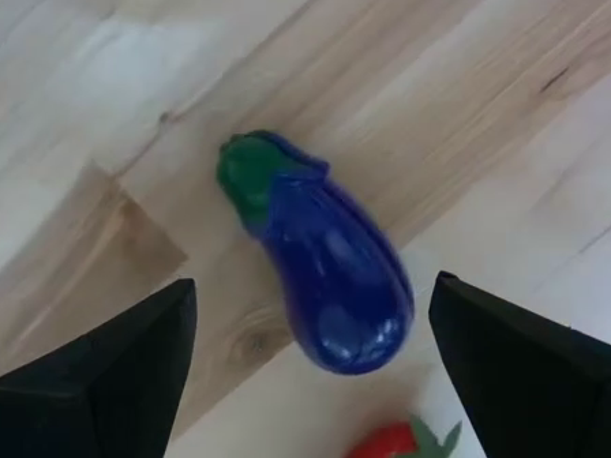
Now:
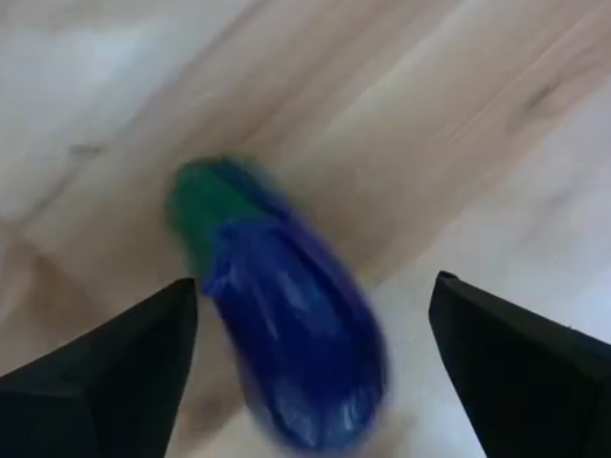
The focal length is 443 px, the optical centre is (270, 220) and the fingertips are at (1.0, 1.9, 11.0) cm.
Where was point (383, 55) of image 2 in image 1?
[415, 45]
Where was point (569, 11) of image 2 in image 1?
[583, 6]
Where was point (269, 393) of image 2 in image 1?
[313, 325]
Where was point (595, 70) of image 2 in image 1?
[606, 57]
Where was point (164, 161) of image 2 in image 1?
[231, 129]
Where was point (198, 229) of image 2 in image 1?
[246, 191]
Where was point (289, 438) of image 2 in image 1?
[329, 365]
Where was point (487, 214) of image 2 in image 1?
[501, 184]
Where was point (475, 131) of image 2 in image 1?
[493, 110]
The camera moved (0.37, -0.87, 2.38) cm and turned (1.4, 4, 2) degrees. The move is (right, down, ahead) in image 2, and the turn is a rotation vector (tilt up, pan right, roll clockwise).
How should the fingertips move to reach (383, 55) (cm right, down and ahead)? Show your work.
Match in image 1: (415, 45)
Lens distortion: small
With the camera's turn undone = (415, 45) rotated by (-1.4, -4, -2) degrees = (375, 56)
Parallax in x = 375 - 383 = -8 px, too small to triangulate
Estimated depth: about 10.6 cm
Right of the camera = (x - centre x) * depth / focal length = (383 - 270) * 10.6 / 443 = 2.7 cm
Down from the camera = (y - centre y) * depth / focal length = (55 - 220) * 10.6 / 443 = -3.9 cm
Offset = (right, down, depth) - fingertips = (2.7, -3.9, 10.6) - (1.0, 1.9, 11.0) = (1.7, -5.8, -0.4) cm
Between the fingers? no
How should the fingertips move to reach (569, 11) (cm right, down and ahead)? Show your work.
Match in image 1: (583, 6)
Lens distortion: small
With the camera's turn undone = (583, 6) rotated by (-1.4, -4, -2) degrees = (529, 19)
Parallax in x = 529 - 569 = -40 px
Pixels from centre = 529 - 270 = 259 px
Depth = (focal length * move right - pixels from centre * move ahead) / parallax = (443 * 0.37 - 259 * 2.38) / (-40) = (163.91 - 616.42) / (-40) = -452.51 / (-40) = 11.3 cm
Right of the camera = (x - centre x) * depth / focal length = (569 - 270) * 11.3 / 443 = 7.6 cm
Down from the camera = (y - centre y) * depth / focal length = (11 - 220) * 11.3 / 443 = -5.3 cm
Offset = (right, down, depth) - fingertips = (7.6, -5.3, 11.3) - (1.0, 1.9, 11.0) = (6.6, -7.2, 0.3) cm
Between the fingers? no
